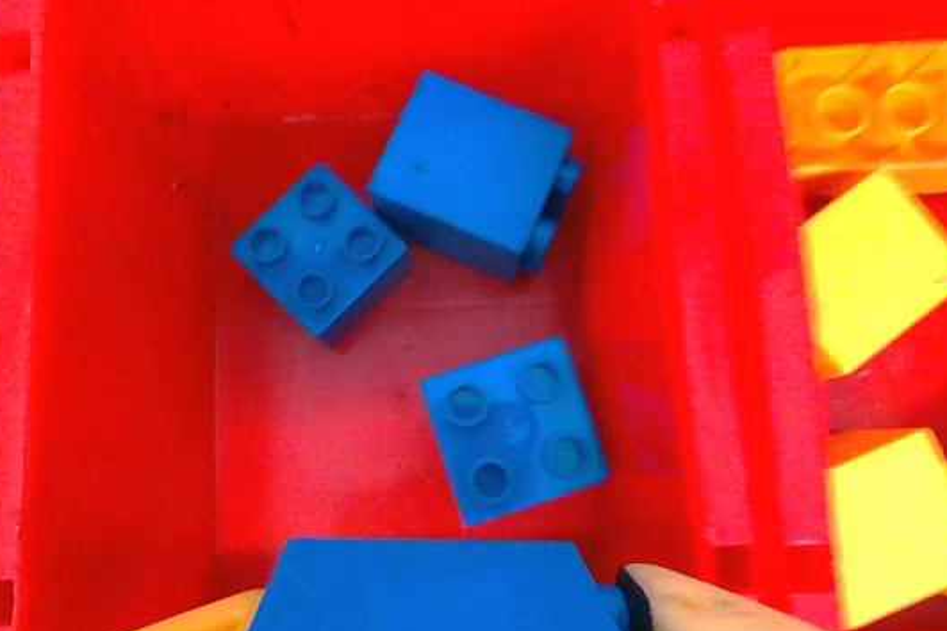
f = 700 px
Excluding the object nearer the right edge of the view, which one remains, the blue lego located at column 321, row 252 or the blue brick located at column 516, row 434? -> the blue lego
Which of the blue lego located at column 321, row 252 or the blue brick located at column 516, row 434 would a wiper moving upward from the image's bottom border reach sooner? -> the blue brick
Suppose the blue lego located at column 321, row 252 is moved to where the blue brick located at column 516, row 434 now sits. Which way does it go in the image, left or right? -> right
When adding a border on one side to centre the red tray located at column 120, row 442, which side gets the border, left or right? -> left
